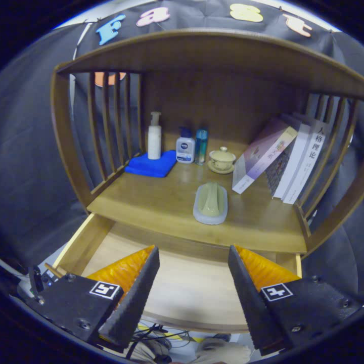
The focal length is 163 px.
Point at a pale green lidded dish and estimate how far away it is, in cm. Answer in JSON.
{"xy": [211, 202], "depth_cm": 32.6}
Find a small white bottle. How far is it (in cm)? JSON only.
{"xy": [185, 146], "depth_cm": 51.2}
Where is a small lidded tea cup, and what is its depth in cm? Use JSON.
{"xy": [222, 159], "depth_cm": 47.8}
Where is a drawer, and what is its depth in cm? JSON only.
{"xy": [184, 283], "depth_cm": 31.0}
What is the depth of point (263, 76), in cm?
30.5
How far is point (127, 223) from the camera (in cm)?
31.8
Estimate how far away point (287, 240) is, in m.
0.298
